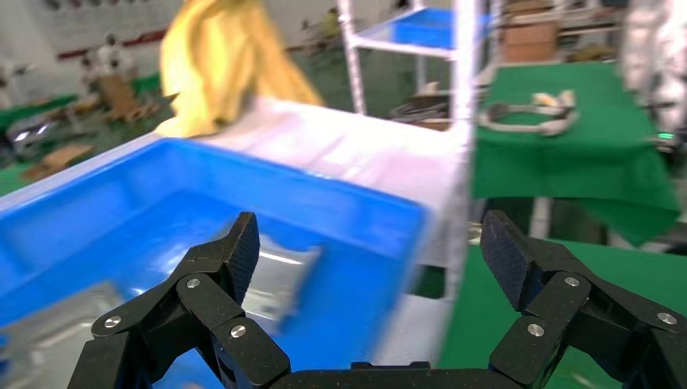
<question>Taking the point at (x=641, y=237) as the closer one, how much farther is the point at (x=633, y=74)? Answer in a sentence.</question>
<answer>The distance from the camera to the point at (x=633, y=74) exceeds that to the point at (x=641, y=237) by 0.8 feet.</answer>
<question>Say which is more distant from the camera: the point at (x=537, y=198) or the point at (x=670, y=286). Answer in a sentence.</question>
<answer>Given the point at (x=537, y=198) and the point at (x=670, y=286), the farther one from the lens is the point at (x=537, y=198).</answer>
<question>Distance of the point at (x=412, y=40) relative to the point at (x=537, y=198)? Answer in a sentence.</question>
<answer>A string stretched from the point at (x=537, y=198) to the point at (x=412, y=40) would measure 2.8 feet.</answer>
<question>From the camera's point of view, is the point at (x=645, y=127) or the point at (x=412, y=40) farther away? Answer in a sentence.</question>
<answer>Measured from the camera, the farther of the point at (x=412, y=40) and the point at (x=645, y=127) is the point at (x=412, y=40).</answer>
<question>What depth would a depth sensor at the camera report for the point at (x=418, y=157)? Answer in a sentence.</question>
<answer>Measured from the camera, the point at (x=418, y=157) is 1.8 feet away.</answer>
